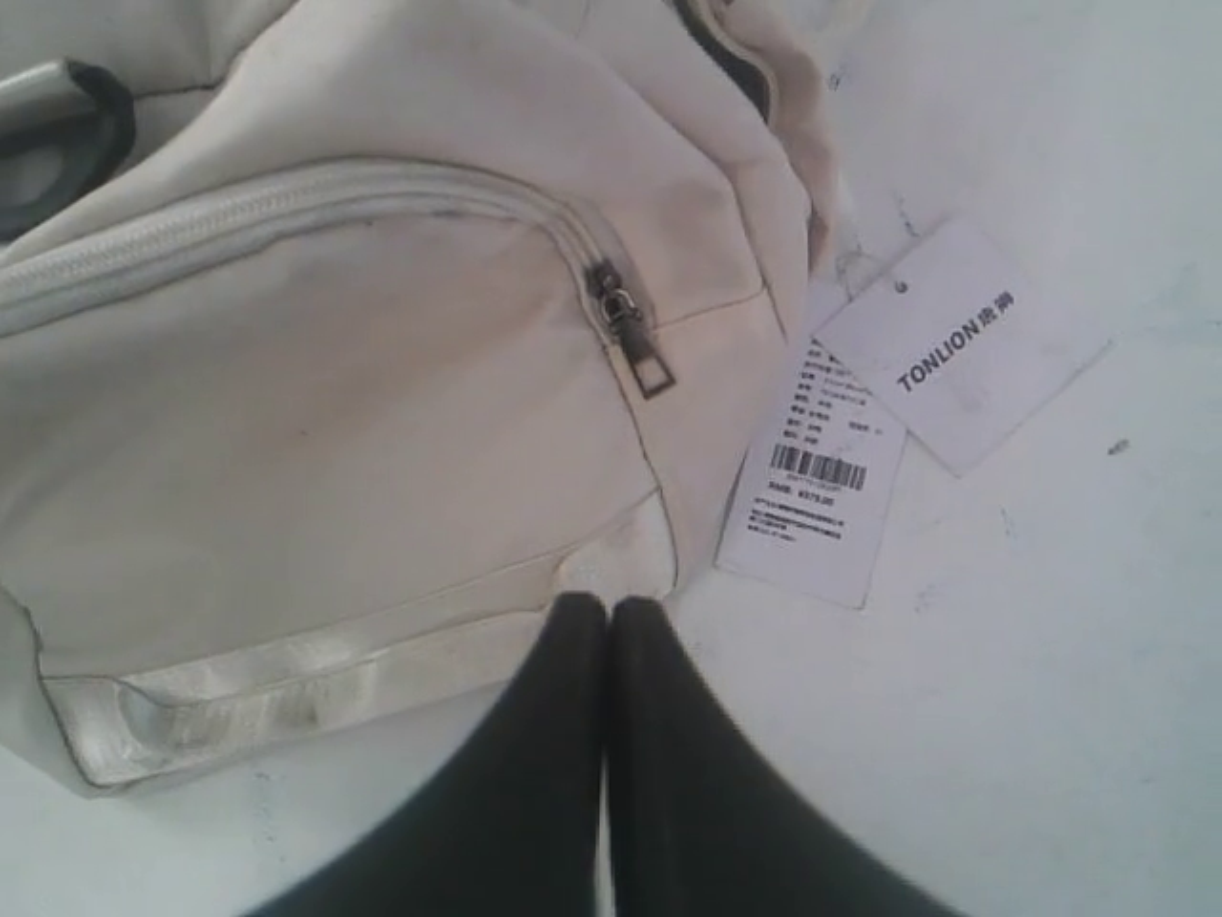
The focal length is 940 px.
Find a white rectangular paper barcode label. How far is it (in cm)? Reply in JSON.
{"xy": [812, 488], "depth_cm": 31.2}
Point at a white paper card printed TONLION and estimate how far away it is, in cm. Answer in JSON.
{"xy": [965, 344], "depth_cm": 31.9}
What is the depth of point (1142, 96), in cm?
33.7
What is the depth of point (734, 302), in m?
0.262
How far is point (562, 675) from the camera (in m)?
0.094
